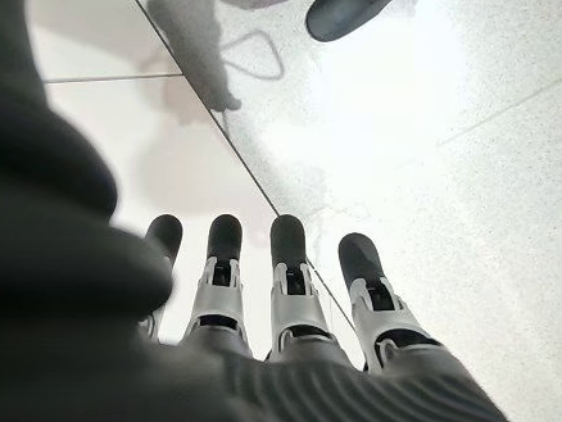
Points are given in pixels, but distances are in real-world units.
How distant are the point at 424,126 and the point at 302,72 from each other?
204 millimetres

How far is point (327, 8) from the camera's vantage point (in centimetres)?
53.2

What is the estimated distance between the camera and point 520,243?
688 millimetres

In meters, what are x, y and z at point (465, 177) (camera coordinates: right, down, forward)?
(0.285, -0.052, 0.659)

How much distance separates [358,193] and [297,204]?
10.3 cm

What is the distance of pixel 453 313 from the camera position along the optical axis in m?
0.727

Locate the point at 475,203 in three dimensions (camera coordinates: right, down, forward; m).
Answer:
(0.306, -0.011, 0.672)

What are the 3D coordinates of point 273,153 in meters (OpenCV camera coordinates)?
(-0.013, -0.098, 0.655)

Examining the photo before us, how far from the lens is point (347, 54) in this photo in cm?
60.6

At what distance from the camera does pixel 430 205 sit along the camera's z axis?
0.674 m

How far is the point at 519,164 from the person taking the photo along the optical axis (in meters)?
0.650

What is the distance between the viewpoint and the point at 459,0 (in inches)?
22.32

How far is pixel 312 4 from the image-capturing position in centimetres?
55.0

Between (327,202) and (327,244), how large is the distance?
0.249ft

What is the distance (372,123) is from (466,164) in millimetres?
158

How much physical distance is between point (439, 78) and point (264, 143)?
0.270 metres

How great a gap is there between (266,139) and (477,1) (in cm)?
33.6

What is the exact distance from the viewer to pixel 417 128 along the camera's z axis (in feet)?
2.083
